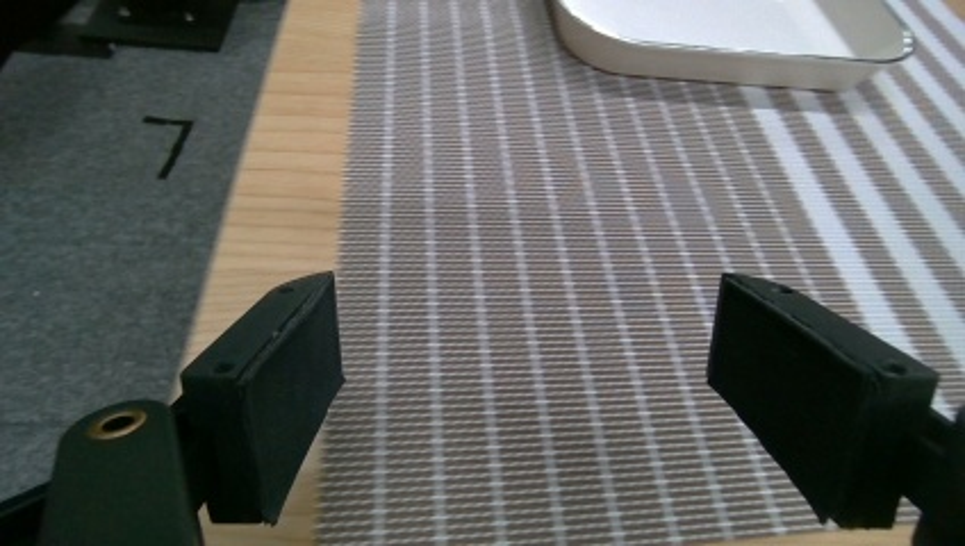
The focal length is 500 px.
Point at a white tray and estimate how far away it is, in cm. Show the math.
Position in the image: (729, 35)
Opposite edges: (565, 45), (913, 45)
Size in pixels = 913 - 565 = 348 px
Physical size ≈ 14.3 cm
Depth = focal length * physical size / size in pixels = 500 * 14.3 / 348 = 20.5 cm
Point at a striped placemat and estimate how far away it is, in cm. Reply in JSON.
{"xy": [547, 283], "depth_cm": 14.0}
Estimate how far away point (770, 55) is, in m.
0.187
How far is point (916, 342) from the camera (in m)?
0.144
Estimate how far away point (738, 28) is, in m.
0.222
